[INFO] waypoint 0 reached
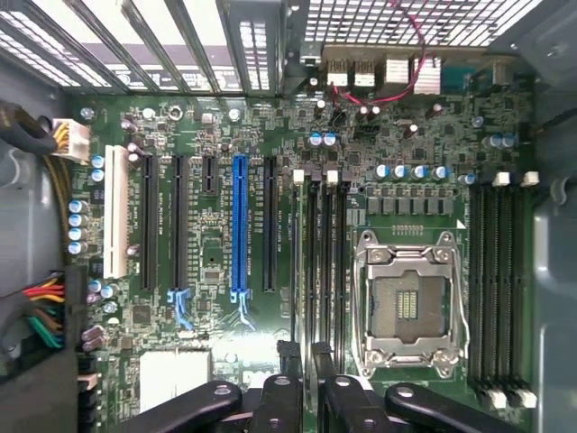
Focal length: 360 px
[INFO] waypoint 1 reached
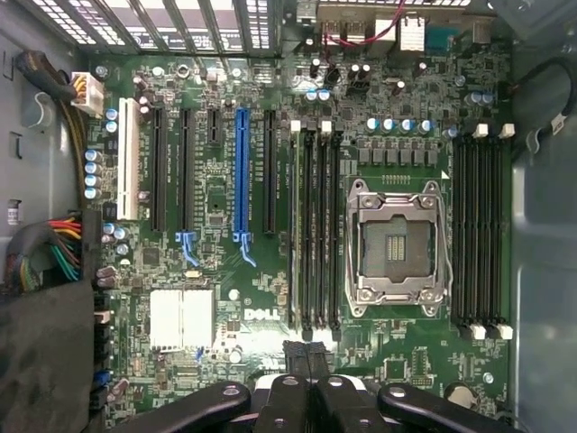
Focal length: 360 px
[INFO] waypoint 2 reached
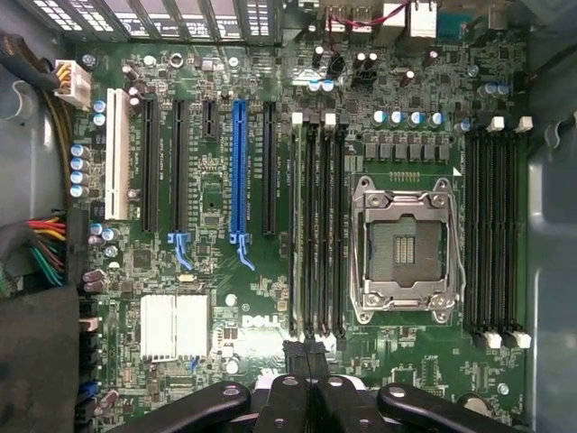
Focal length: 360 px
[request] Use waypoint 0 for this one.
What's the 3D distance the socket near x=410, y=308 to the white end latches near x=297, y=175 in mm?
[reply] About 120 millimetres
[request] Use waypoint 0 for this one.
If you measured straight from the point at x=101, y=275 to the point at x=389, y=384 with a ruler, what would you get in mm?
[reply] About 212 millimetres
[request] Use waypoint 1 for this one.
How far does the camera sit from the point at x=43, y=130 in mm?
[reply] About 224 millimetres
